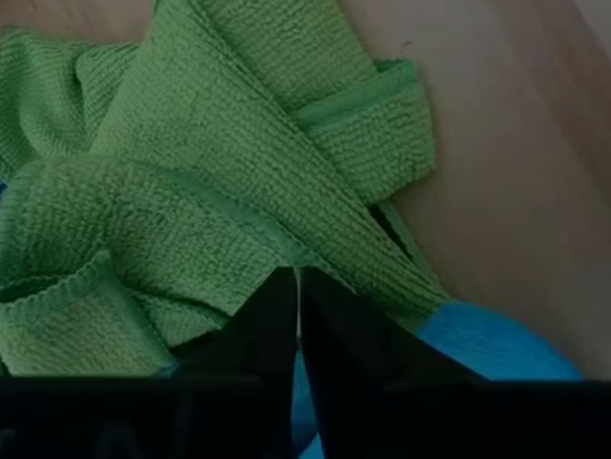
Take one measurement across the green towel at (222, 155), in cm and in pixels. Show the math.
True size ≈ 10.4 cm
Edges: (8, 192), (428, 121)
Size in the image = √((428 - 8)² + (192 - 121)²) = 426 px
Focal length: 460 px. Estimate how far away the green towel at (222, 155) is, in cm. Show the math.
Depth = focal length · true size / size in the image = 460 · 10.4 / 426 = 11.2 cm
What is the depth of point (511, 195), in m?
0.115
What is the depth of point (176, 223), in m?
0.113
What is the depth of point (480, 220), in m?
0.120
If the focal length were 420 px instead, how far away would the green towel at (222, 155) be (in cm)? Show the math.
Depth = focal length · true size / size in the image = 420 · 10.4 / 426 = 10.3 cm
